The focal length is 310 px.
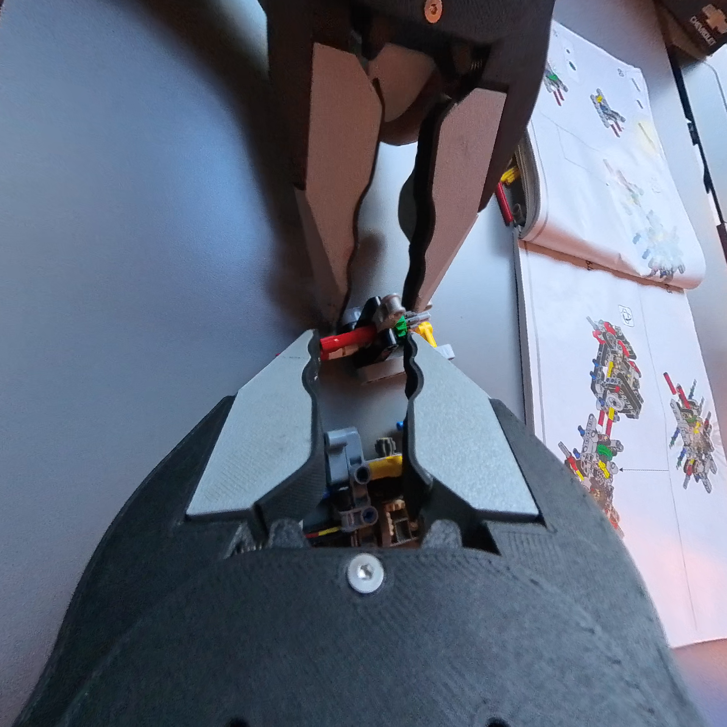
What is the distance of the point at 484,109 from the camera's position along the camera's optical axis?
0.11m

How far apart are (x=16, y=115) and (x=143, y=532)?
0.19 meters

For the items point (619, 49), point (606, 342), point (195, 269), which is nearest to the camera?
point (195, 269)

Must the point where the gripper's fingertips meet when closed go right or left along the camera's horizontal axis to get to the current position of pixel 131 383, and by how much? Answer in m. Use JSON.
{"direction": "left", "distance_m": 0.097}

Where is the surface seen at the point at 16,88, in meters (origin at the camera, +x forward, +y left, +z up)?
(0.135, 0.154, 0.122)

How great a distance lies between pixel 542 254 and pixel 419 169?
14.4cm

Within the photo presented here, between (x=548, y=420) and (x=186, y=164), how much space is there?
0.25 metres

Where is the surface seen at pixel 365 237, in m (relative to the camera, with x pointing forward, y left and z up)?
(0.181, -0.001, 0.075)

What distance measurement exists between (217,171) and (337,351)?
0.12 m

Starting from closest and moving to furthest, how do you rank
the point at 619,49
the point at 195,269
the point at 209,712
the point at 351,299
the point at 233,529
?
the point at 209,712, the point at 233,529, the point at 195,269, the point at 351,299, the point at 619,49

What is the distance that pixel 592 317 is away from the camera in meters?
0.23

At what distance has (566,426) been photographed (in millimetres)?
197

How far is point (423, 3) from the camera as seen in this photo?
0.09m

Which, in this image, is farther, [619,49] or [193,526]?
[619,49]

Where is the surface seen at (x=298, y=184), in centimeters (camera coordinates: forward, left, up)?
(11.3, 2.4, 6.6)

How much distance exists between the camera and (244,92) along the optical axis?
6.80 inches

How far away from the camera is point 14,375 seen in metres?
0.12

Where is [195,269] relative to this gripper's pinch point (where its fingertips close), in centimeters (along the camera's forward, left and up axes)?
(-0.7, 8.0, 3.1)

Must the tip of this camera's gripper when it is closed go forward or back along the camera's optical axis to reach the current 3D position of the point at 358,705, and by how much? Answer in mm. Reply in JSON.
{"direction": "back", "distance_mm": 115}

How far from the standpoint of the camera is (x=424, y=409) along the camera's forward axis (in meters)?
0.09

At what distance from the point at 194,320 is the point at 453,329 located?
0.14 metres

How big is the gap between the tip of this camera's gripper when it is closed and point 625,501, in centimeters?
20.7

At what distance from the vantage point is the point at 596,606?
1.96 inches

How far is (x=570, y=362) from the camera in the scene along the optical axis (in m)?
0.21

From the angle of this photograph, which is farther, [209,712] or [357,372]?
[357,372]

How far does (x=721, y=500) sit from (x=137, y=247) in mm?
418

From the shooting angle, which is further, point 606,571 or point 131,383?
point 131,383
